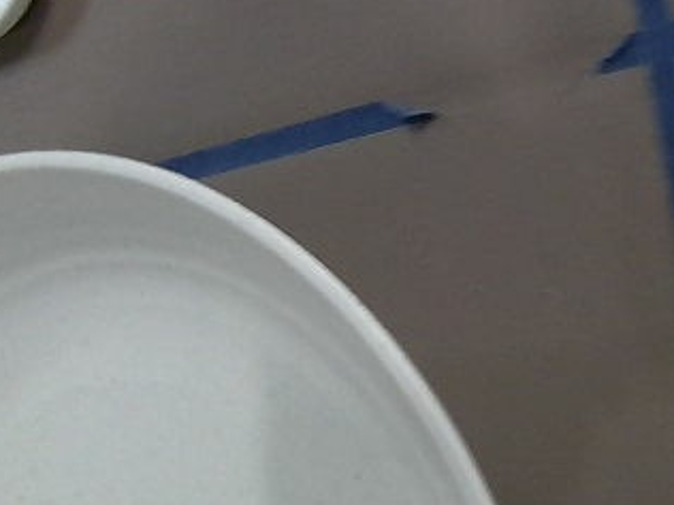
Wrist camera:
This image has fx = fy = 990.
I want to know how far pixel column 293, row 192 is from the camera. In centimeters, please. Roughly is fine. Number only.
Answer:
34
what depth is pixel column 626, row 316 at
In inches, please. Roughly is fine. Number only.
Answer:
11
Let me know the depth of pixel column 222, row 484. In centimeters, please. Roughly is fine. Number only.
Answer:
21
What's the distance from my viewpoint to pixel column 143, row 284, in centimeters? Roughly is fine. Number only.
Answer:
22
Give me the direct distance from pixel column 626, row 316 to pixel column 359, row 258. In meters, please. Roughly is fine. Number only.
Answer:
0.09
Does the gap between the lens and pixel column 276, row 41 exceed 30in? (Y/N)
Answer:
N
